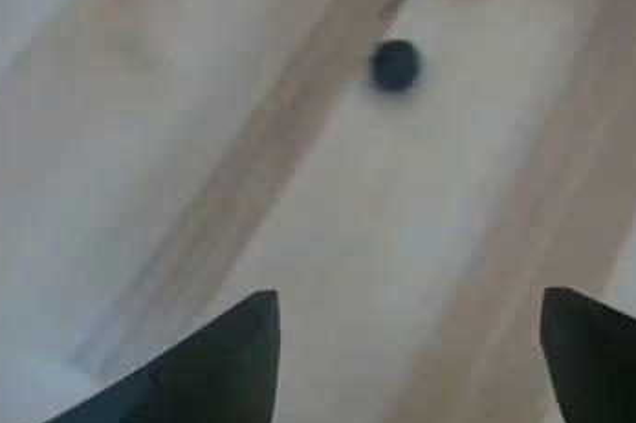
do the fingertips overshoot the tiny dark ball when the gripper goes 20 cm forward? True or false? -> True
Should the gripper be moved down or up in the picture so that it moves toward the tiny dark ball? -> Up
